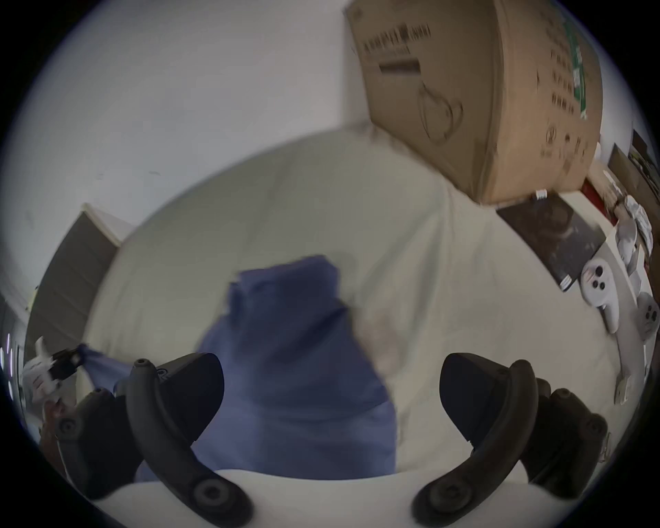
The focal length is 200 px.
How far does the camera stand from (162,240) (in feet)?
1.395

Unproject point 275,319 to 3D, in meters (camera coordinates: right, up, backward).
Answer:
(-0.059, -0.060, -0.200)

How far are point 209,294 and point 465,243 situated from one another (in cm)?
35.7

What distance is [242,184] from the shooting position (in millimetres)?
454

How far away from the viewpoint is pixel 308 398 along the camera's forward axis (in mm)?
147

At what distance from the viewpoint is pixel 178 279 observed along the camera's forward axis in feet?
0.961

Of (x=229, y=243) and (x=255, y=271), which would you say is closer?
(x=255, y=271)

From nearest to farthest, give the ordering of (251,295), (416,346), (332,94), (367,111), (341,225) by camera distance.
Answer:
1. (416,346)
2. (251,295)
3. (341,225)
4. (332,94)
5. (367,111)

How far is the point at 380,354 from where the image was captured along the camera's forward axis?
160 mm

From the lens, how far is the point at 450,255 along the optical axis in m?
0.202

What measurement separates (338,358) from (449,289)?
133 millimetres

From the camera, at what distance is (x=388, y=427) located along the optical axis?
0.385 ft

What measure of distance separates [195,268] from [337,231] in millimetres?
256

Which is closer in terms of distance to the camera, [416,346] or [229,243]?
[416,346]

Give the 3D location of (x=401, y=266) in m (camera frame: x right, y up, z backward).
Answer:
(0.080, -0.003, -0.209)

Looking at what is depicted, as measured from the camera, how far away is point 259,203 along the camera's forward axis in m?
0.362

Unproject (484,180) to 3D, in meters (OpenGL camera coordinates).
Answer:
(0.232, 0.125, -0.213)

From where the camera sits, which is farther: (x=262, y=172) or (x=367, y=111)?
(x=367, y=111)

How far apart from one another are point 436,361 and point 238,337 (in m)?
0.204

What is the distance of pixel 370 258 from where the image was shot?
0.740 ft

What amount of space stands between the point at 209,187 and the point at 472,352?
0.755m

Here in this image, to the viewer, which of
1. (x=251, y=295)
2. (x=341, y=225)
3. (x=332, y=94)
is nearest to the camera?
(x=251, y=295)

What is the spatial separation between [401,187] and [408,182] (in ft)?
0.068
